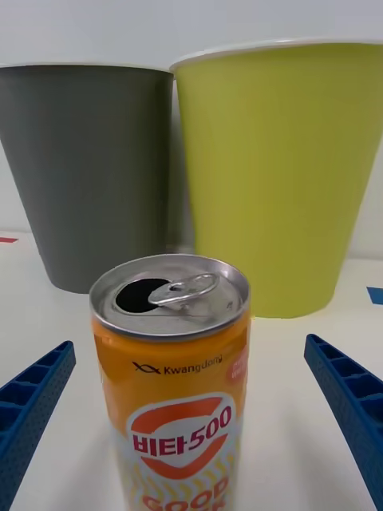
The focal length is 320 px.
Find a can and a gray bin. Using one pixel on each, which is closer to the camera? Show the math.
Can: pixel (173, 354), depth: about 8.2 cm
Gray bin: pixel (91, 169), depth: about 29.8 cm
Compare the depths: 8.2 < 29.8
Closer: can
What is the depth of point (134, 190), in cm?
32.7
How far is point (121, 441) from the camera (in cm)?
10.4
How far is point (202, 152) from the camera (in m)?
0.269
